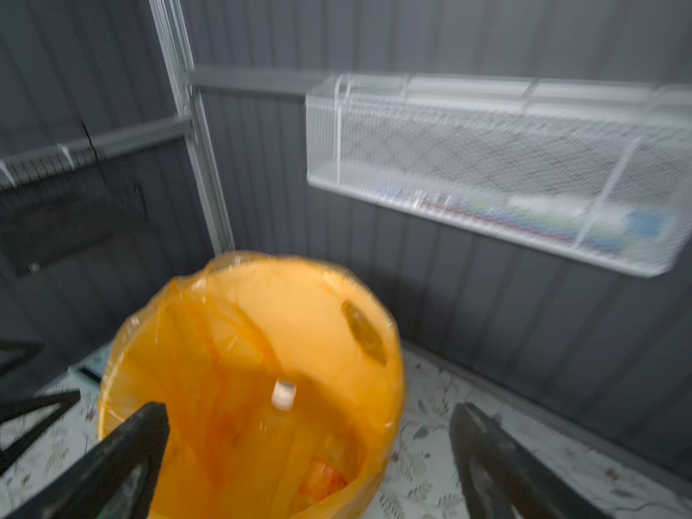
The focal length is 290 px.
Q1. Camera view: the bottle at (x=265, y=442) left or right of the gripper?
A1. Going by the photo, left.

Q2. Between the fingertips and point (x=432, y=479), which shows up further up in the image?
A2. In the image, the fingertips appear further up.

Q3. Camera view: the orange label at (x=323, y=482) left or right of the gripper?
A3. Going by the photo, right.

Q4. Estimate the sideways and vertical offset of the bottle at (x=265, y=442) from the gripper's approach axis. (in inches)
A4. Aligning the claw with the bottle at (x=265, y=442) in the gripper's own frame takes 2.5 inches left and 13.8 inches down.

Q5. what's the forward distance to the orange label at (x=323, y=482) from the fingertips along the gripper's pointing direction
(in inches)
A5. 6.4 inches forward.

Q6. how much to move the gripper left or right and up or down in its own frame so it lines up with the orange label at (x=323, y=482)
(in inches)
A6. Move the gripper 0.8 inches right and 14.1 inches down.

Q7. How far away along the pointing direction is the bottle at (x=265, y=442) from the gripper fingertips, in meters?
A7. It's 0.213 meters.

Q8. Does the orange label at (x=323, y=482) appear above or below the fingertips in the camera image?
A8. In the camera image, the orange label at (x=323, y=482) is below the fingertips.

